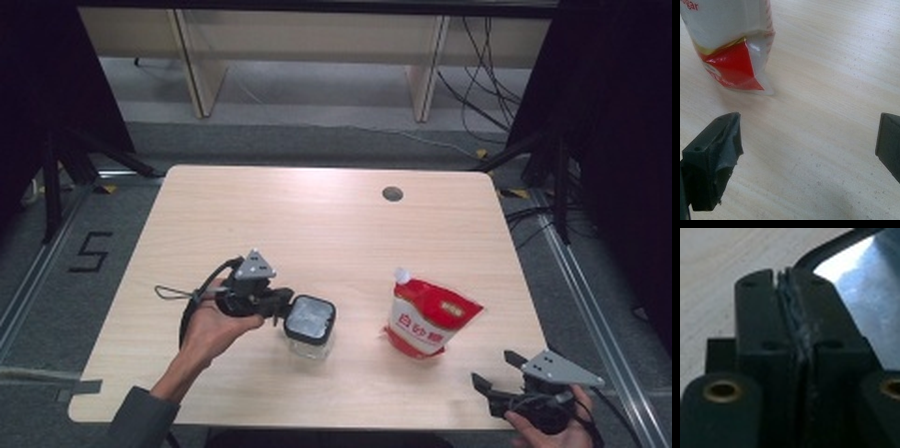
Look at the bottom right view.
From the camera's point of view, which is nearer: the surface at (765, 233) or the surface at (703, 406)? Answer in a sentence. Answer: For the surface at (765, 233) versus the surface at (703, 406), closer to the camera is the surface at (703, 406).
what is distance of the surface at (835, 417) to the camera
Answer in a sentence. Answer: The picture puts the surface at (835, 417) at a depth of 87 mm.
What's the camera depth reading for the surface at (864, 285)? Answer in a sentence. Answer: The surface at (864, 285) lies at roughly 225 mm from the camera.
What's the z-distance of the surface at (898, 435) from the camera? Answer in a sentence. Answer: The surface at (898, 435) lies at roughly 68 mm from the camera.
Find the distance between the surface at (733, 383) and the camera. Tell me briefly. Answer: The surface at (733, 383) sits 78 mm from the camera.
